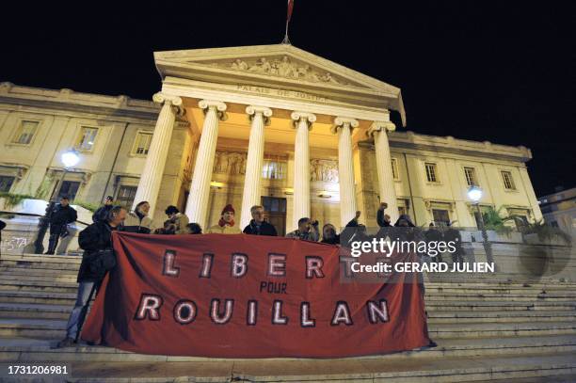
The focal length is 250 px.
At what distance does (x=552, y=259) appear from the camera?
44.3ft

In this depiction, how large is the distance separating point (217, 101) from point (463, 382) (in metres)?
14.6

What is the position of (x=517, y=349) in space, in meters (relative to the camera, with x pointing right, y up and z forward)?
(3.76, -2.59, 4.09)

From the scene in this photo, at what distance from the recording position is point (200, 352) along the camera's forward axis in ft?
10.5

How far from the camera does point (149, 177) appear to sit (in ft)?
39.2

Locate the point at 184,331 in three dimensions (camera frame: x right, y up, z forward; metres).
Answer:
(-1.37, -1.85, 3.29)

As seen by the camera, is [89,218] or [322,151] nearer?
[89,218]

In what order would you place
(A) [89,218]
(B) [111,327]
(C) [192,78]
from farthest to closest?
(C) [192,78] → (A) [89,218] → (B) [111,327]

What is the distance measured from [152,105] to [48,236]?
11.2 metres

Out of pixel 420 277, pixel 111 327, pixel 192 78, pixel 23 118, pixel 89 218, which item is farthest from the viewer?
pixel 23 118

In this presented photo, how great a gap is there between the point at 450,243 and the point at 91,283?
42.0 ft

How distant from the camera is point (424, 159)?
819 inches

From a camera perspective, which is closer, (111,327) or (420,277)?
(111,327)

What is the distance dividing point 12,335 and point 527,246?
20.1m

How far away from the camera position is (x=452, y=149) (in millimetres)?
21406

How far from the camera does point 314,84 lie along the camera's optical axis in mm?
15281

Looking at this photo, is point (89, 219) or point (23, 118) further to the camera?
point (23, 118)

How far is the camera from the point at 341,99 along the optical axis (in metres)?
15.9

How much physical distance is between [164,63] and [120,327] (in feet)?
47.7

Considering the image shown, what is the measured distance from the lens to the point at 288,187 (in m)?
17.3

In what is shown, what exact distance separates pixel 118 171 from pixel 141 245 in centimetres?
1552

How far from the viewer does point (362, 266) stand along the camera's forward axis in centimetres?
408

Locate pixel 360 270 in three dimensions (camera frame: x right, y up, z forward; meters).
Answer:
(1.17, -1.28, 4.04)
